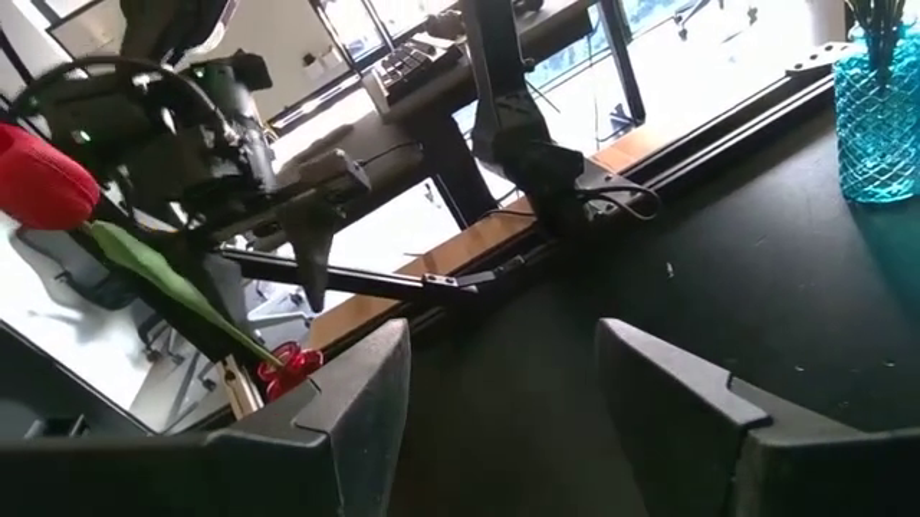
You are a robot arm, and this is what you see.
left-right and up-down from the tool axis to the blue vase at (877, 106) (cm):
right 28.6 / up 4.1
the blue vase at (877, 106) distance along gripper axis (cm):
25.8
